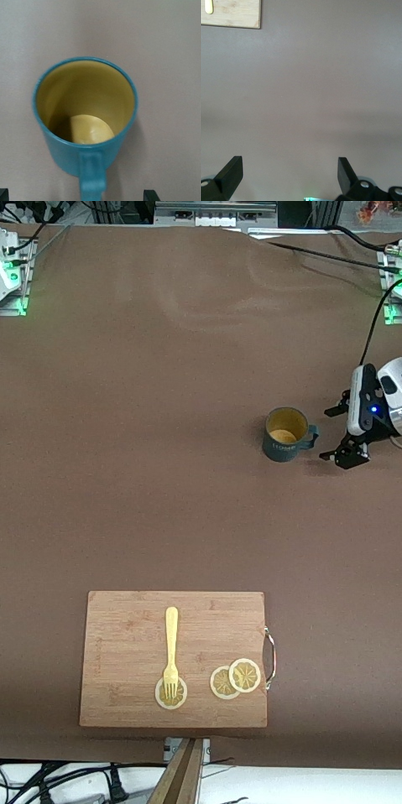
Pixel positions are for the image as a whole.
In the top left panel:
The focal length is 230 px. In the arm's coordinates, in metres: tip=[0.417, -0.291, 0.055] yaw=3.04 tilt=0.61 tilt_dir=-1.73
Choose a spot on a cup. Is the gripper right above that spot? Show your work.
Cup: at (85, 117)
Where the gripper would land: (77, 193)
Gap right in the picture: about 0.007 m
Gap up in the picture: about 0.093 m
Picture right, in the arm's axes = (cos(yaw), sin(yaw)) = (cos(3.04), sin(3.04)) = (-0.995, 0.101)
Picture up, in the arm's axes = (-sin(yaw), cos(yaw)) = (-0.101, -0.995)
Move = gap right * picture right + gap up * picture up = 0.007 * (-0.995, 0.101) + 0.093 * (-0.101, -0.995) = (-0.016, -0.092) m
Target = tip + move = (0.417, -0.291) + (-0.016, -0.092) = (0.401, -0.383) m
Distance to move = sqrt((-0.016)^2 + (-0.092)^2) = 0.093 m
Lined up (within 0.02 m)? 0.093 >= 0.02, so no
